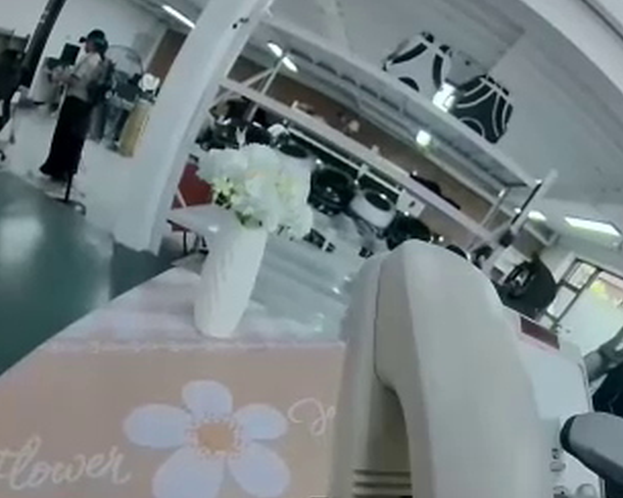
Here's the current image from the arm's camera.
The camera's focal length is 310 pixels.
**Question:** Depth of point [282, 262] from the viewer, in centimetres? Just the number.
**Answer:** 209.4

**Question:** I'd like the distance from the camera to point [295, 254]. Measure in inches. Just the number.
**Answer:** 92.4

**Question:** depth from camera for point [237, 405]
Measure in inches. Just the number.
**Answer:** 14.2

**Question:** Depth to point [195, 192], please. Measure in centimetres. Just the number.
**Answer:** 233.2

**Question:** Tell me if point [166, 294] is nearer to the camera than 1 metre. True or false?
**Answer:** true

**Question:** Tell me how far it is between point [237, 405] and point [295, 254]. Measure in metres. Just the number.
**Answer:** 1.993

